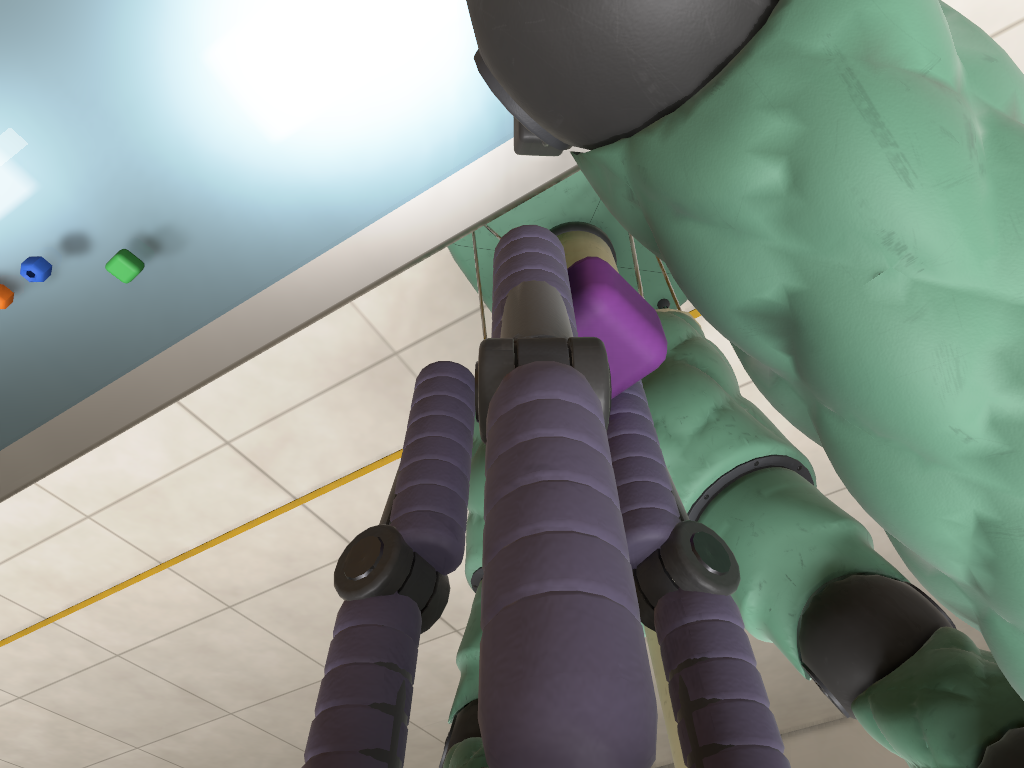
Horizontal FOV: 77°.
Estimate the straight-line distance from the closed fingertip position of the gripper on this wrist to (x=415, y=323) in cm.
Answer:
153.6

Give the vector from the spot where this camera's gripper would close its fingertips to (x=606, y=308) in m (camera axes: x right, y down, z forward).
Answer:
(0.013, -0.012, -0.016)

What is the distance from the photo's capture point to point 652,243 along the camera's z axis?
0.151 m

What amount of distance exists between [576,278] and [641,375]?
23mm

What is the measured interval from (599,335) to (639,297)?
0.015m

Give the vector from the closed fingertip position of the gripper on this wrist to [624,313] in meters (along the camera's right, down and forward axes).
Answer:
(0.017, -0.012, -0.014)

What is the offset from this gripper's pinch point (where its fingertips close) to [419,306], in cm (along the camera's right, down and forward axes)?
(-23.4, -19.2, 147.7)

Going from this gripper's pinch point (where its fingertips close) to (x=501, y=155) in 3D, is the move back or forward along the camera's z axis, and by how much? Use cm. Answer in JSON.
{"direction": "forward", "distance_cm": 43.6}

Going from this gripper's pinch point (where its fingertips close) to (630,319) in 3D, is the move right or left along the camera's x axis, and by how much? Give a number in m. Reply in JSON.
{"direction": "right", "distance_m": 0.018}

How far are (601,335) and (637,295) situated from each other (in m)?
0.014

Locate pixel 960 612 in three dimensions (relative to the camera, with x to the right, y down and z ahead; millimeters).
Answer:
(103, 53, 148)

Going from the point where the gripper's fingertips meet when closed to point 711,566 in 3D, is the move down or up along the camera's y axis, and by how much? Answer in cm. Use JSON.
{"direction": "down", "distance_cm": 3.1}

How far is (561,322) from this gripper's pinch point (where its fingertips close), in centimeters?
4.0

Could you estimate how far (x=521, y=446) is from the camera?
0.212ft

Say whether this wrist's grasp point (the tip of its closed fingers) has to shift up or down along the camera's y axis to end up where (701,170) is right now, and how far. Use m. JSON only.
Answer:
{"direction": "up", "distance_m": 0.039}

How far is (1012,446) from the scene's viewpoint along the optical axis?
113 mm

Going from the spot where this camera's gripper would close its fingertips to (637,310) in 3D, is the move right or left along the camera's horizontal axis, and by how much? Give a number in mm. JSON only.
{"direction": "right", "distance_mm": 20}

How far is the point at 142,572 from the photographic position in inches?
87.49

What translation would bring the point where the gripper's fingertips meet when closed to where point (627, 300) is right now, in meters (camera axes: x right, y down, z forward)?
(0.018, -0.014, -0.013)

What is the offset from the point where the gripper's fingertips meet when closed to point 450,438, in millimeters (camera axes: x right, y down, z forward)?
(-16, 12, -6)
